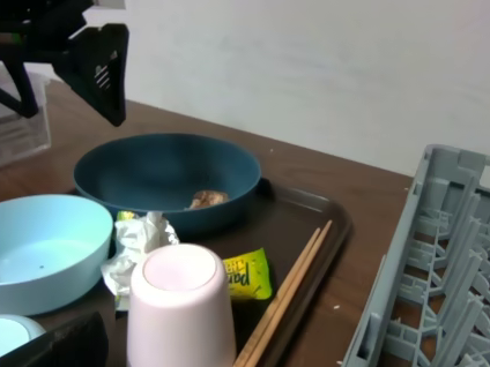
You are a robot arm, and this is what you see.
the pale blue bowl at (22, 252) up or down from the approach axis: Down
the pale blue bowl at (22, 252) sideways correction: Left 250 millimetres
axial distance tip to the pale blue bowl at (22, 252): 209 millimetres
